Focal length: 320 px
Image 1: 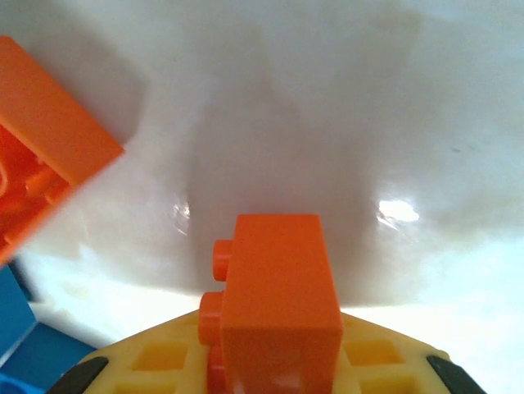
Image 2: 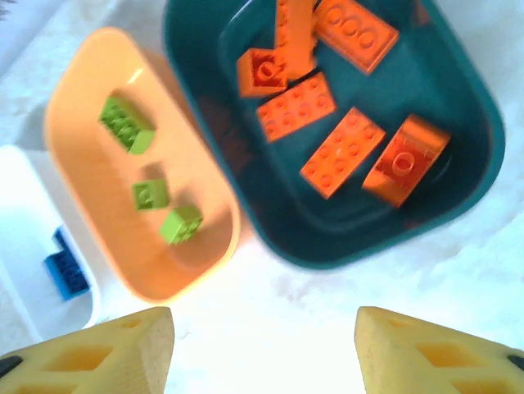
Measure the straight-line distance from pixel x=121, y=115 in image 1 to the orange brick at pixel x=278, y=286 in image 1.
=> 0.053 m
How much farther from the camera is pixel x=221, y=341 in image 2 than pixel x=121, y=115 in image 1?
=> 0.279 m
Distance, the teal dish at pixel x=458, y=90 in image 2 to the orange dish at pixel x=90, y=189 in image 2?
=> 0.345 m
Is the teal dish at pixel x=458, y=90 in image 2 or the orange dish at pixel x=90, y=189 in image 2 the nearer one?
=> the teal dish
